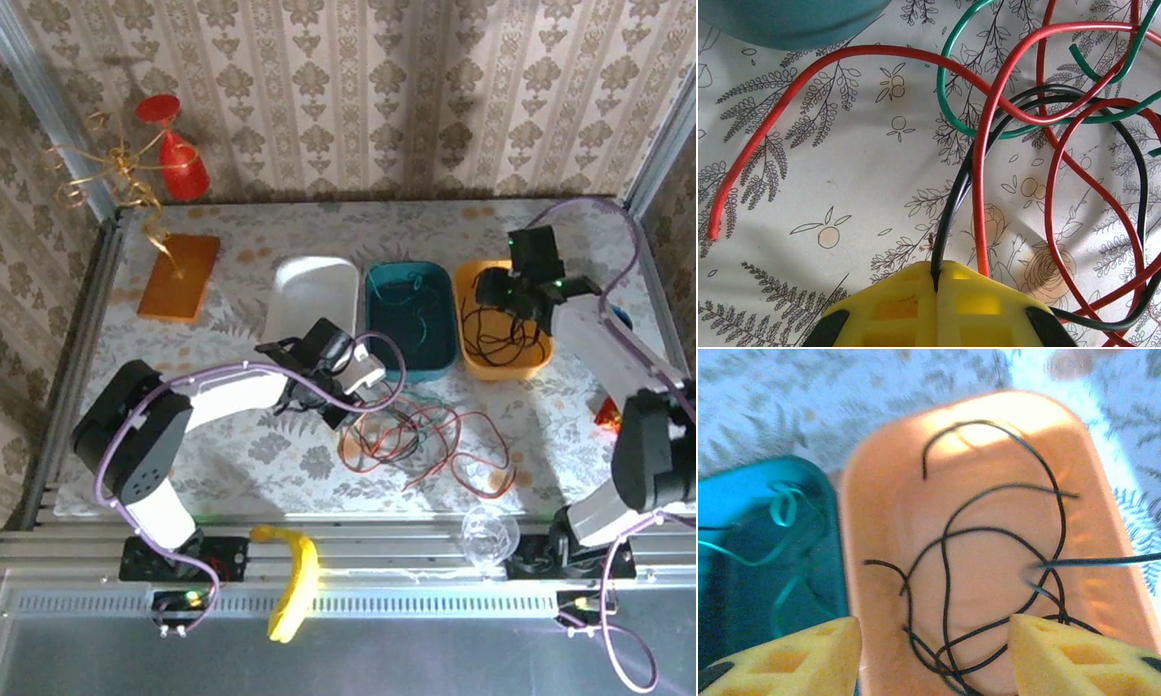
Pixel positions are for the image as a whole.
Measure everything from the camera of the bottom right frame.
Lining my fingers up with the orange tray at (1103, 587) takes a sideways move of 10.9 cm right.
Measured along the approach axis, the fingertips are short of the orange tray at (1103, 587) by 7.3 cm.
